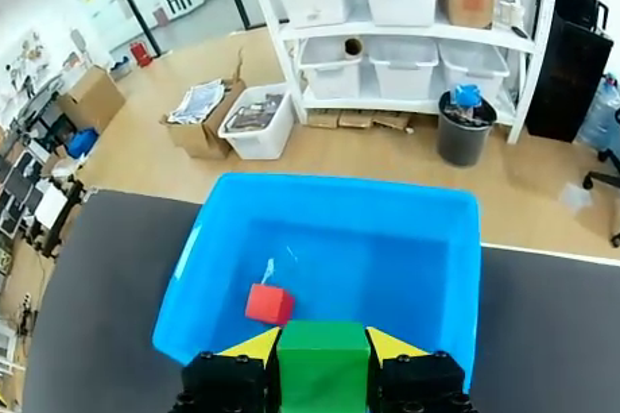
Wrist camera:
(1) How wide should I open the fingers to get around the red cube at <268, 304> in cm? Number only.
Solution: 3.7
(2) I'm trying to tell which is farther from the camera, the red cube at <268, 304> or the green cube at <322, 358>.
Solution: red cube
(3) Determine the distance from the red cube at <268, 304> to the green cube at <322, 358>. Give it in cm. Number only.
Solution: 13.8
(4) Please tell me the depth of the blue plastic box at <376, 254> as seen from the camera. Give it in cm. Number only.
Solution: 25.6
